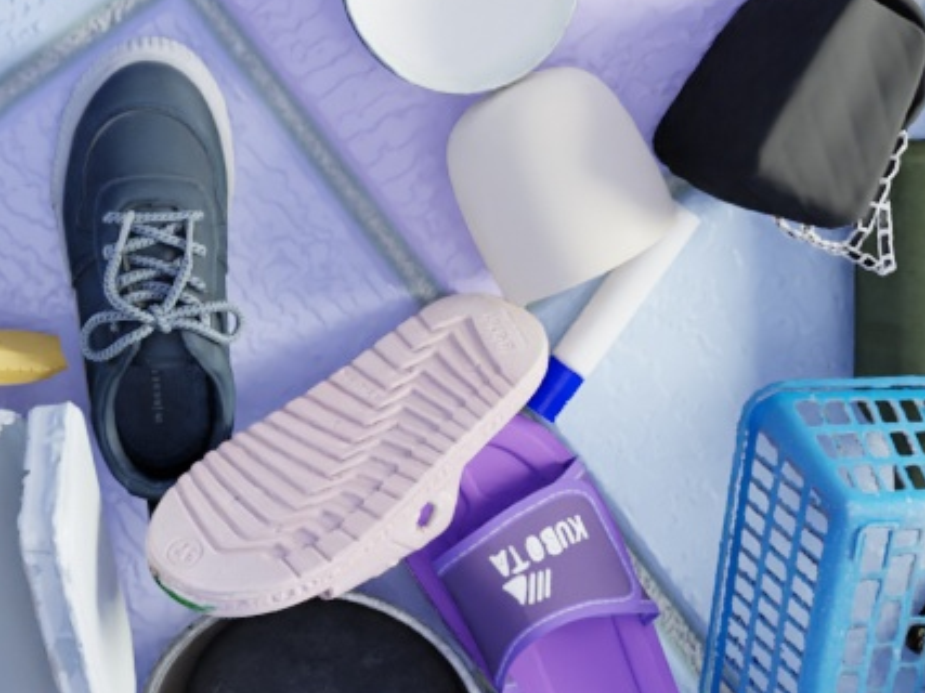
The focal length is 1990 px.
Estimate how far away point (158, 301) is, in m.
0.91
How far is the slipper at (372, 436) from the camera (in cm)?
97.9
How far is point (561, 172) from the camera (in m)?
0.95
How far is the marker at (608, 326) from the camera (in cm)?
105.5
